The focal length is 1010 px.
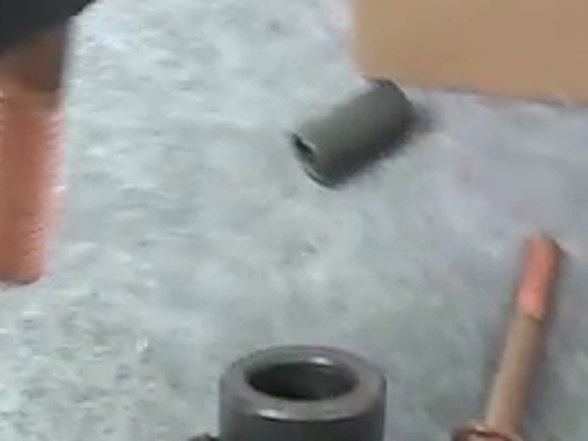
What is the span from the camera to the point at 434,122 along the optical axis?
1.042 feet

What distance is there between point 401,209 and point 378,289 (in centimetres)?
2.9

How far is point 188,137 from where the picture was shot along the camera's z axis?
1.064ft

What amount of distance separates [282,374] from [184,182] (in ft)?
0.659

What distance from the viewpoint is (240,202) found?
30.7 centimetres

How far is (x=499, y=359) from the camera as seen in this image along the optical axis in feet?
0.847

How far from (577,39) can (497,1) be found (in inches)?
1.05

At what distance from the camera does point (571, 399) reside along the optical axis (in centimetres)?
25.8

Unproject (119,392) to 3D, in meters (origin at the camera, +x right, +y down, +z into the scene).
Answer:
(-0.047, 0.047, 0.274)

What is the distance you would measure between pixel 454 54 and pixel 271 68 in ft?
0.205

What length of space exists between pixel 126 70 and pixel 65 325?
0.097 meters

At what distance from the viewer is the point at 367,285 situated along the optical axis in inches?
11.22

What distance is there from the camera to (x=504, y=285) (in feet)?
0.919

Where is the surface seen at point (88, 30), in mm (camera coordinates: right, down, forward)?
(-70, -65, 358)

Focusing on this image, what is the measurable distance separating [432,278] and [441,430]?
0.154ft

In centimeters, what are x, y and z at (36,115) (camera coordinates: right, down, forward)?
(-3.2, -1.3, 12.9)

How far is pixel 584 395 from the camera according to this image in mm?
258

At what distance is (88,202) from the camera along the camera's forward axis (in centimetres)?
31.3
